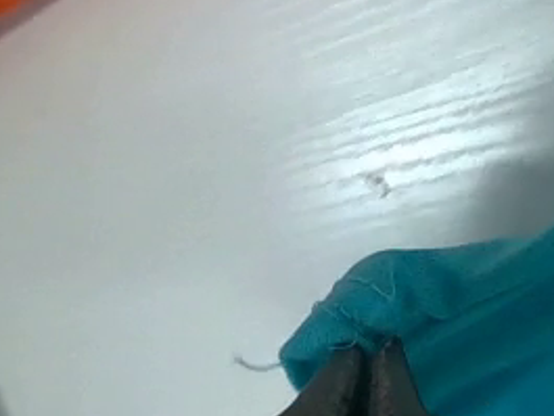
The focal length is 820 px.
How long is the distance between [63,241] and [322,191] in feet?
0.293

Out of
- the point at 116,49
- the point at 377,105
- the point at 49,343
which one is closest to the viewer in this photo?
the point at 377,105

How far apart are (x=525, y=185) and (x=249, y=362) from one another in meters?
0.100

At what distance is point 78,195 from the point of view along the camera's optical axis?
26.4cm

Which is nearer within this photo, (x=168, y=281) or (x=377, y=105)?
(x=377, y=105)

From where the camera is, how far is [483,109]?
0.208 m

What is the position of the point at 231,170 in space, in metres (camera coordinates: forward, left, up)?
(0.241, 0.012, 0.011)

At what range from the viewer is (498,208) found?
0.693ft

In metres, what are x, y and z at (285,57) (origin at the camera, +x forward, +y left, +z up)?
(0.228, -0.003, 0.041)

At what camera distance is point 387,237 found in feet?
0.740

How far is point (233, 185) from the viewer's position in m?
0.242

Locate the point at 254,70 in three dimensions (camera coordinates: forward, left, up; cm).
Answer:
(23.2, 0.6, 3.8)

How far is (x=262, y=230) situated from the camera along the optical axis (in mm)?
241

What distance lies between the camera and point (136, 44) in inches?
9.66

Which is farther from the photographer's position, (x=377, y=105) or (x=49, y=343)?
(x=49, y=343)

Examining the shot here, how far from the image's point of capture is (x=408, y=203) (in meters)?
0.221

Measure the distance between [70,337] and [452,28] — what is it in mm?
157

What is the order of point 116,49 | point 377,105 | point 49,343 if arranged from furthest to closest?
1. point 49,343
2. point 116,49
3. point 377,105

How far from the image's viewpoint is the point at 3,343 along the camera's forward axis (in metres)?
0.288

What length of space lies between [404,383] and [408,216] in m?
0.111

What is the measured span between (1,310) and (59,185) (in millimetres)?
52

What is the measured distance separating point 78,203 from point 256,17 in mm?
83
